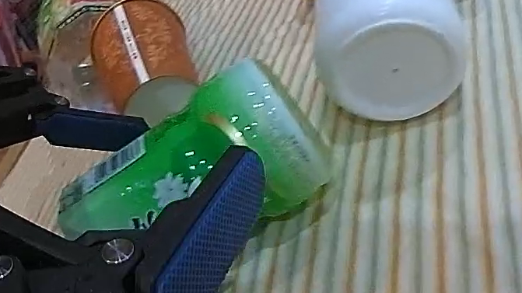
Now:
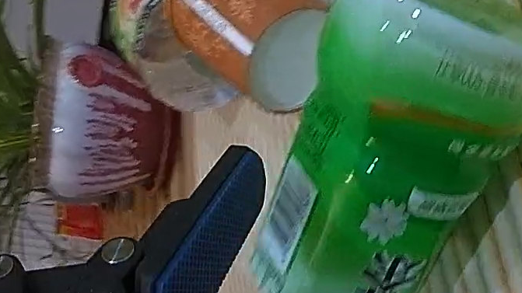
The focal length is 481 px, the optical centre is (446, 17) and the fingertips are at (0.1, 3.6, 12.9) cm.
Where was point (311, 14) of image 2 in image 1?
[192, 87]
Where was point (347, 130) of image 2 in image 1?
[186, 126]
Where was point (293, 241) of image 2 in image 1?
[107, 176]
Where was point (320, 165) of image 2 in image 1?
[157, 139]
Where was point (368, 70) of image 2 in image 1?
[224, 103]
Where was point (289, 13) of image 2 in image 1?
[181, 78]
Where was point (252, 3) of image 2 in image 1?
[162, 56]
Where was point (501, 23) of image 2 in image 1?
[312, 141]
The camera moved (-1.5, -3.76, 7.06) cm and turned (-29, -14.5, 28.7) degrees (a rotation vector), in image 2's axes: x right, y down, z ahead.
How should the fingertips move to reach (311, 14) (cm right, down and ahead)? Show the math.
Same point in image 1: (192, 87)
Lens distortion: too large to triangulate
Depth: about 20.1 cm
Right of the camera: about -5.8 cm
Down from the camera: about -0.1 cm
From the fingertips = (right, down, depth) - fingertips = (-5.8, -0.1, 20.1) - (0.1, 3.6, 12.9) = (-5.9, -3.7, 7.2) cm
Would closing now pinch that exact spot? no
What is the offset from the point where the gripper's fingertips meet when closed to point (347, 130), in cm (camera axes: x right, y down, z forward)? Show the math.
Same point in image 1: (186, 126)
Lens distortion: too large to triangulate
Depth: about 11.9 cm
Right of the camera = (x - centre x) * depth / focal length = (347 - 446) * 11.9 / 481 = -2.4 cm
Down from the camera = (y - centre y) * depth / focal length = (130 - 17) * 11.9 / 481 = 2.8 cm
From the fingertips = (right, down, depth) - fingertips = (-2.4, 2.8, 11.9) - (0.1, 3.6, 12.9) = (-2.5, -0.8, -1.0) cm
Would closing now pinch that exact spot? maybe
